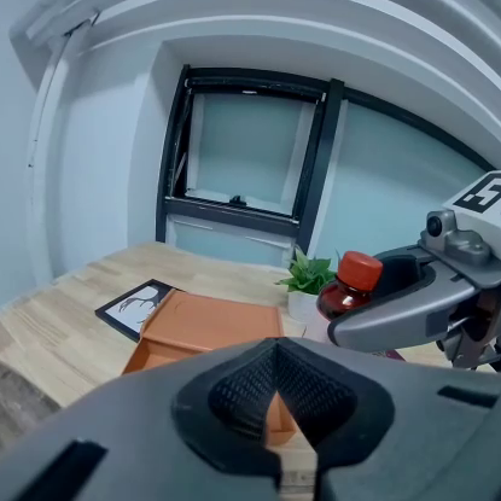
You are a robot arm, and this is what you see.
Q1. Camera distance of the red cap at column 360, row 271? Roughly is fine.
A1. ~0.12 m

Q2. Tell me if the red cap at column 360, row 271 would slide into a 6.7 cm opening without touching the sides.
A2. Yep

